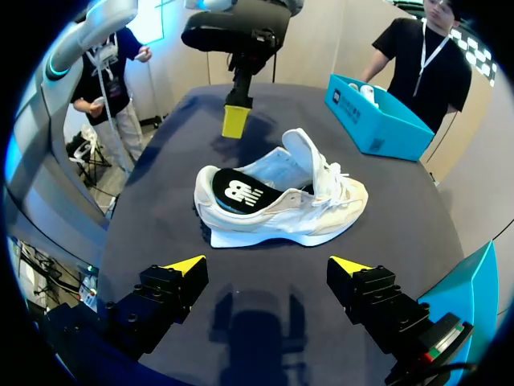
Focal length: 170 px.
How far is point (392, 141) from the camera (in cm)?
37.8
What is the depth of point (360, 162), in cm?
40.0
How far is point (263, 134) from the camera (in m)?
0.435
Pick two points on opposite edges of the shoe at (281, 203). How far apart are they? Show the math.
Actual size ≈ 14.1 cm
Edge pixels: (262, 157), (299, 243)
Size in pixels = sqrt((299 - 262)^2 + (243 - 157)^2) = 94 px
